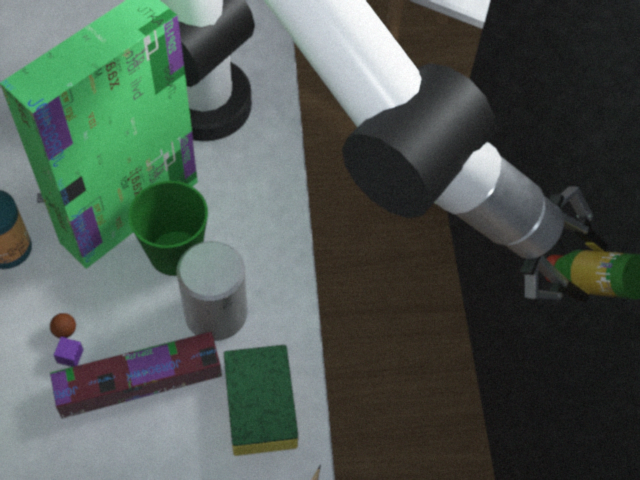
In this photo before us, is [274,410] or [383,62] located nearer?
[383,62]

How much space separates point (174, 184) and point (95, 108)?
17.6 cm

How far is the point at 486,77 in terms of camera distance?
1.72 meters

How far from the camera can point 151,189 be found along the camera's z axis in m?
1.13

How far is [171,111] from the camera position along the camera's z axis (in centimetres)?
108.7

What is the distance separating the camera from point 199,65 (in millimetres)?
1137

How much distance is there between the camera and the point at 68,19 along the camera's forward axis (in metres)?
1.37

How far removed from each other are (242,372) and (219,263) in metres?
0.12

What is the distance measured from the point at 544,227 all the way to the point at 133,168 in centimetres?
47.0

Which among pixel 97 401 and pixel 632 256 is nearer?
pixel 632 256

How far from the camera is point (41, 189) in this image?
1.08m

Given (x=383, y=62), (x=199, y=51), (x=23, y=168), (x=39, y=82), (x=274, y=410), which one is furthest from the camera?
(x=23, y=168)

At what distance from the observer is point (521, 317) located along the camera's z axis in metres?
1.57

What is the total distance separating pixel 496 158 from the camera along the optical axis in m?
0.87

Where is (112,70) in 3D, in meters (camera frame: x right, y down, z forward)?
(-0.205, -0.168, 0.960)

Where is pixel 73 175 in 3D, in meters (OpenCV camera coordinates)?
(-0.260, -0.068, 1.024)

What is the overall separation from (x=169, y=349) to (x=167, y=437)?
96mm
